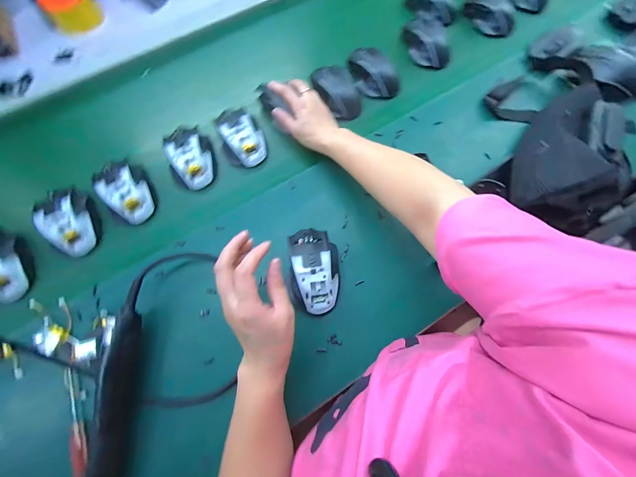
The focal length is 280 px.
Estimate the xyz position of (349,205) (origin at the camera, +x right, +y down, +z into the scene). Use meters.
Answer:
(0.051, -0.052, 0.442)

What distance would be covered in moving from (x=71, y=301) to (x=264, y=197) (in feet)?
0.988

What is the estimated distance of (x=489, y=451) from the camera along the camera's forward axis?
6.17 inches

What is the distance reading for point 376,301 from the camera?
39.2 centimetres

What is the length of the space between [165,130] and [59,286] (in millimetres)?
336

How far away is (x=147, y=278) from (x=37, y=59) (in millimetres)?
570

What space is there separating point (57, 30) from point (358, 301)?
32.25 inches

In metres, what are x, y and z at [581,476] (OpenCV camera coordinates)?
(0.113, 0.103, 0.120)

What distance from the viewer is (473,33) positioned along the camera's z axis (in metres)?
0.565

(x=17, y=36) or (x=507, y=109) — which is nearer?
(x=507, y=109)

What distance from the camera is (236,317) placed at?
0.261 meters

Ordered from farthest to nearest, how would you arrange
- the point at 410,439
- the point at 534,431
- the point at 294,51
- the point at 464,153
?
the point at 294,51
the point at 464,153
the point at 410,439
the point at 534,431

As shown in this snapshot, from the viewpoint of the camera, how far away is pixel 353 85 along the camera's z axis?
0.517 m

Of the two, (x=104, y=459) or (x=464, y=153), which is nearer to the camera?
(x=104, y=459)

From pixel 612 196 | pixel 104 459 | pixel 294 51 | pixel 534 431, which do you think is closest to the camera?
pixel 534 431

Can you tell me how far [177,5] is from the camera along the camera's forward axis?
24.24 inches

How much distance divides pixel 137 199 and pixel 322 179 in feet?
0.943

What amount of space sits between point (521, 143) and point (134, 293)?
2.014 feet

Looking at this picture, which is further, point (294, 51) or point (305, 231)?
point (294, 51)

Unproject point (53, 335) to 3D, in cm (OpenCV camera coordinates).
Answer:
(-35.5, 13.0, 37.4)

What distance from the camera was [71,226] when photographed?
41.7cm

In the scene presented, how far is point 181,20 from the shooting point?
24.20 inches

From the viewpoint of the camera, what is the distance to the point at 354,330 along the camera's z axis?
379 mm
